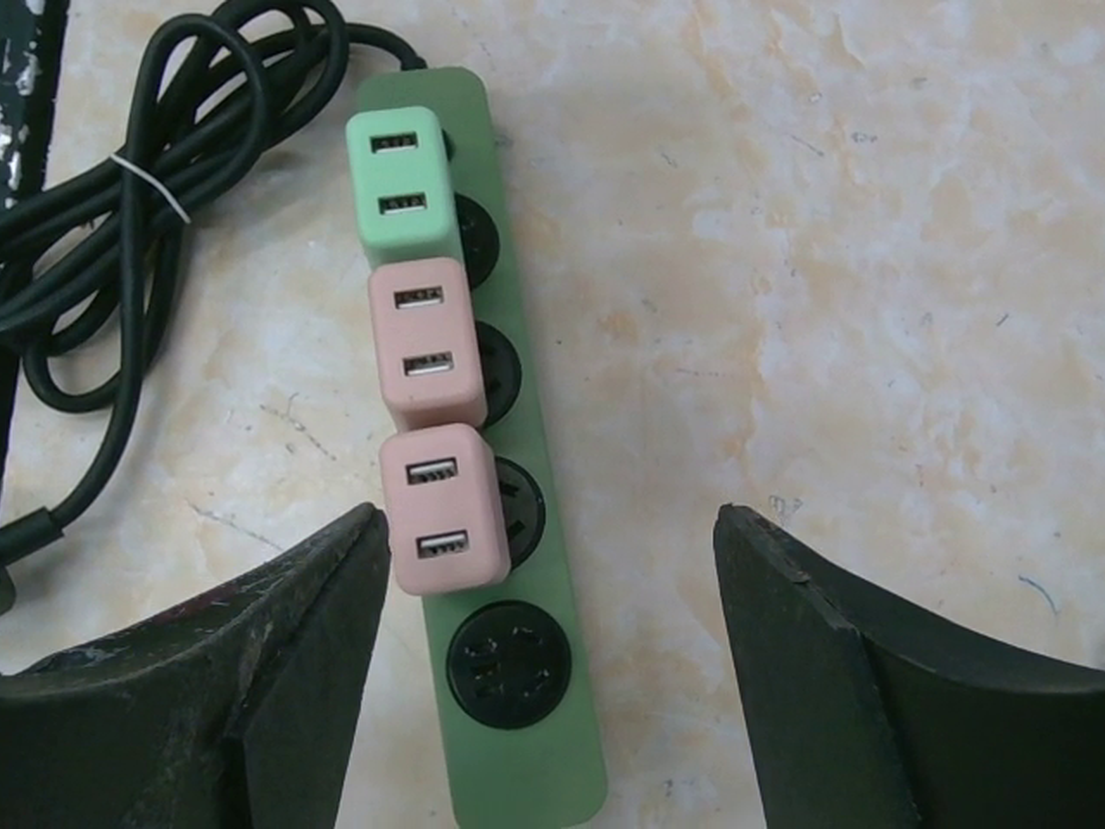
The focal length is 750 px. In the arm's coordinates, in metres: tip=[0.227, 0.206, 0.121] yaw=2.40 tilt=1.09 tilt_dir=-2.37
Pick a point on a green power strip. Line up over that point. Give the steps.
Green power strip: pixel (527, 772)
Where the gripper would land: (529, 544)
Error right in the image ≈ 0.001 m
Error up in the image ≈ -0.066 m
Image right, in the arm's axes = (cos(yaw), sin(yaw)) = (cos(2.40), sin(2.40)) = (-0.737, 0.675)
Image up, in the arm's axes = (-sin(yaw), cos(yaw)) = (-0.675, -0.737)
Move = error right * image right + error up * image up = 0.001 * (-0.737, 0.675) + (-0.066) * (-0.675, -0.737) = (0.044, 0.049) m
Target = tip + move = (0.227, 0.206) + (0.044, 0.049) = (0.271, 0.255) m
Distance to move = sqrt(0.044^2 + 0.049^2) = 0.066 m
Lined up already (within 0.02 m)? 0.066 >= 0.02, so no
